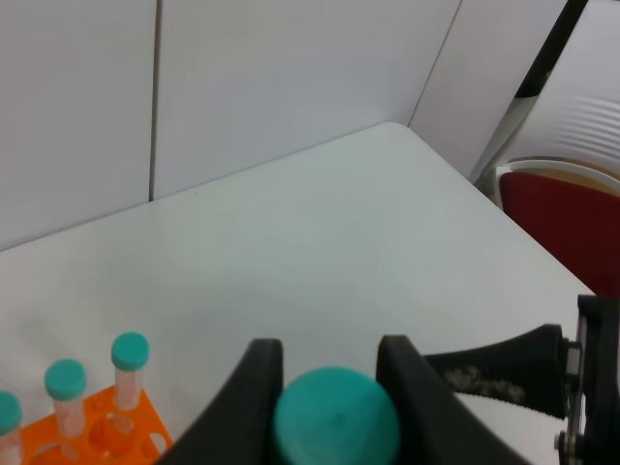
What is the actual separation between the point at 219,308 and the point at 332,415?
0.429 meters

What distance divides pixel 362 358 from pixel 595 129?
3.176 feet

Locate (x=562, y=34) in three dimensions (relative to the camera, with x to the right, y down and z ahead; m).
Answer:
(0.508, -0.413, 1.220)

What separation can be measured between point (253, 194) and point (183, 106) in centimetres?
13.9

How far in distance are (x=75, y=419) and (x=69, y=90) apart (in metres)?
0.229

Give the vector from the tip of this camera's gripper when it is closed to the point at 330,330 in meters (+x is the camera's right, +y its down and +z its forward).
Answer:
(0.011, 0.057, 0.409)

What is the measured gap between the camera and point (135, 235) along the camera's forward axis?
54.4 centimetres

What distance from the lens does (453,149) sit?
3.398 ft

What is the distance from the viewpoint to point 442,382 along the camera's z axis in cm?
10.1

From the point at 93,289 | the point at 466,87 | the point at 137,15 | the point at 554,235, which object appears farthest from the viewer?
the point at 554,235

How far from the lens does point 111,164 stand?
1.659ft

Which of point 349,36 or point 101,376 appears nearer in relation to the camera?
point 101,376

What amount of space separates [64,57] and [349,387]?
382 mm

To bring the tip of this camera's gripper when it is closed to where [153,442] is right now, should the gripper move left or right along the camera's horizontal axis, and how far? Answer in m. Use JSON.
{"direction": "left", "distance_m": 0.108}

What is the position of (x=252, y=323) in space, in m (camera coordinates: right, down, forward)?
(-0.055, 0.077, 0.515)

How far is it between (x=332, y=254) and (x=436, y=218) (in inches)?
6.02

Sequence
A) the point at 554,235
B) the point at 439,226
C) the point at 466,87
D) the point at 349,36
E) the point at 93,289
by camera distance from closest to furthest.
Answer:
the point at 93,289
the point at 349,36
the point at 439,226
the point at 466,87
the point at 554,235

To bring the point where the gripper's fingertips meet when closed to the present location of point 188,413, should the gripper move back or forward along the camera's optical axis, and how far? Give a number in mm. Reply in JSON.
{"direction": "forward", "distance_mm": 323}

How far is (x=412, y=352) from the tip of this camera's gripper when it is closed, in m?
0.021

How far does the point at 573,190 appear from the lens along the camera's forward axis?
1.337m

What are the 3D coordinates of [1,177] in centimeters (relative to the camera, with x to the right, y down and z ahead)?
(-23.4, -4.3, 44.4)

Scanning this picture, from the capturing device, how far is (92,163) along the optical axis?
1.610 feet

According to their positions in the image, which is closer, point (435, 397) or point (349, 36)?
point (435, 397)

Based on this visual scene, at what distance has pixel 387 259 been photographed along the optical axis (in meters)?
0.613

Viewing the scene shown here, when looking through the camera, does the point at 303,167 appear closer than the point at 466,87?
Yes

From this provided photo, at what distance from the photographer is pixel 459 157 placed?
1.087 metres

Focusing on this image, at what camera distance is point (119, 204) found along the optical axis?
1.804ft
